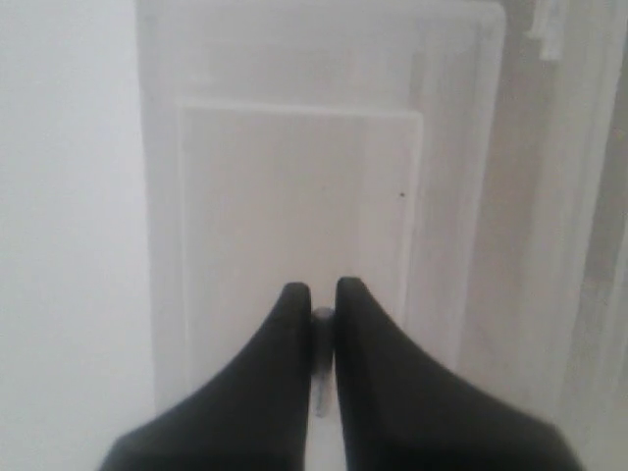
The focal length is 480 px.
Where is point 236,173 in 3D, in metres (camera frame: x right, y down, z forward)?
(-0.025, -0.014, 0.164)

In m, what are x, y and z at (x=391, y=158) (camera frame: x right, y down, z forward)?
(0.027, -0.019, 0.167)

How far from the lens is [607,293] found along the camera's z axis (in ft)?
0.596

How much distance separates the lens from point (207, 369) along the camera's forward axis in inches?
7.16

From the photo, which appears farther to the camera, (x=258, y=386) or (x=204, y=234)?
(x=204, y=234)

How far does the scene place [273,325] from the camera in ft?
0.306

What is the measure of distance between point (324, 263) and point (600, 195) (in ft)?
0.326

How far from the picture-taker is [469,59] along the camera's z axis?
160mm

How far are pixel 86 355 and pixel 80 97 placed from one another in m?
0.092

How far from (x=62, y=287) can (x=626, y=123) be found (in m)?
0.200

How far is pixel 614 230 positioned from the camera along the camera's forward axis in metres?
0.174

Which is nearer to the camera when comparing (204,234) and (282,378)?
(282,378)

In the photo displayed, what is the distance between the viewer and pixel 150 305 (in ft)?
0.570

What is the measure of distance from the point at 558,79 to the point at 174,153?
0.431 ft

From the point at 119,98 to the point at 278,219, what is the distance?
64 millimetres

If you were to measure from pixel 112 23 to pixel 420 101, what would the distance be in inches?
3.96

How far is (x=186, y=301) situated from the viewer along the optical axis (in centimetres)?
17.4

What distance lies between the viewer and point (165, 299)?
0.174 m

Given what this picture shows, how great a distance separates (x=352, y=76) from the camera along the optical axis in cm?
15.9

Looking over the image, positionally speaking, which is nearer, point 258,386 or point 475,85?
point 258,386

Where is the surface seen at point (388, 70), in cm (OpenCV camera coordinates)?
(2.5, -4.7, 16.0)
